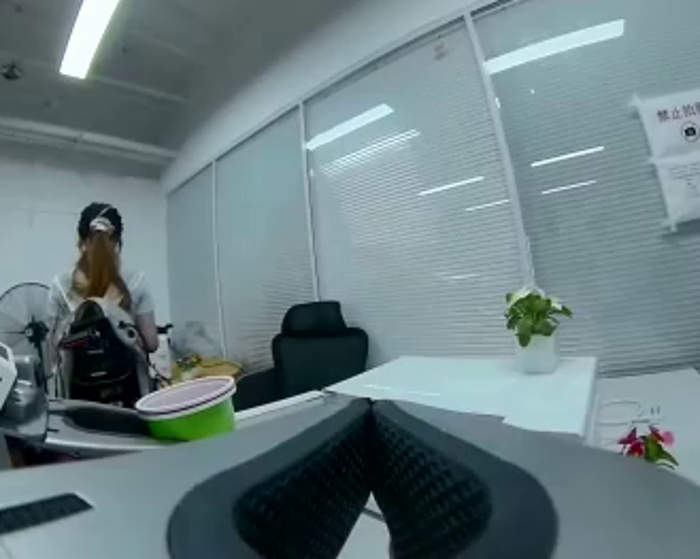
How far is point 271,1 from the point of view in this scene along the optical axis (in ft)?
6.763

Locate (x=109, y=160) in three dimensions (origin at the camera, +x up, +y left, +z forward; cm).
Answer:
(119.0, 258.6, 283.6)

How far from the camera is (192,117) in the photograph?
284.9cm

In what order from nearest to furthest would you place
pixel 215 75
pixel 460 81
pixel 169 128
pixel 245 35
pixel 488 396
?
pixel 488 396, pixel 460 81, pixel 245 35, pixel 215 75, pixel 169 128

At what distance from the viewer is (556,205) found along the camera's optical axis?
3.496 feet

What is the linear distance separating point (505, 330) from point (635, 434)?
2.671 ft

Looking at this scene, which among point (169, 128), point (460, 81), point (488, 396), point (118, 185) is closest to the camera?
point (488, 396)

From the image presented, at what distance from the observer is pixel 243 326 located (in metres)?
2.316

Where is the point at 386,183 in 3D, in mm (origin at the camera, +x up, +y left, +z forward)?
(472, -178, 1523)

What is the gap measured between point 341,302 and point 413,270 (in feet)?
1.538

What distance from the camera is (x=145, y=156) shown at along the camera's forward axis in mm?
2864

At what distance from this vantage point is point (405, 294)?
1492mm

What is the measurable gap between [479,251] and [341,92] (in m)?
1.220

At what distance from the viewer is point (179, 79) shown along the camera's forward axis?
113.70 inches

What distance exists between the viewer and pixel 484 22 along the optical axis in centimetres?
114.0

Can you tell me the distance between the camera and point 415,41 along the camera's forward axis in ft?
4.458

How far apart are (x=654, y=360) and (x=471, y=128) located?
118.3 cm

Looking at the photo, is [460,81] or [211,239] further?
[211,239]

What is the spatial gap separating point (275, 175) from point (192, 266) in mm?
1370

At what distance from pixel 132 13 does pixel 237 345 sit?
3.036 meters

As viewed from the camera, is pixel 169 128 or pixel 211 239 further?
pixel 169 128

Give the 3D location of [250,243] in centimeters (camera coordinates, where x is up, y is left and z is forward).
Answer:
(24.8, 71.4, 222.7)

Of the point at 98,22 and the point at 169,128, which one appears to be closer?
the point at 98,22
